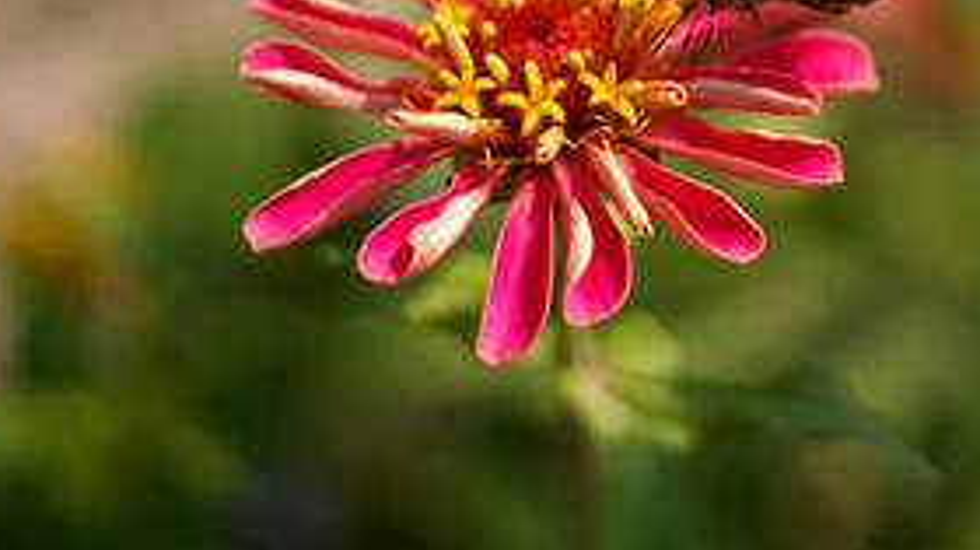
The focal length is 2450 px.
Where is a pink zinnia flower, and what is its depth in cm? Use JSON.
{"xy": [544, 96], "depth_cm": 21.0}
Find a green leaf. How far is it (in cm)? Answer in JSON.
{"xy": [726, 404], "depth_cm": 21.9}
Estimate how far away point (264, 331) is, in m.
0.301
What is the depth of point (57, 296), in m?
0.316
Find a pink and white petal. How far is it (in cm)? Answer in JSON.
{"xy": [337, 190], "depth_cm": 20.5}
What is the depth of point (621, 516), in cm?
25.2
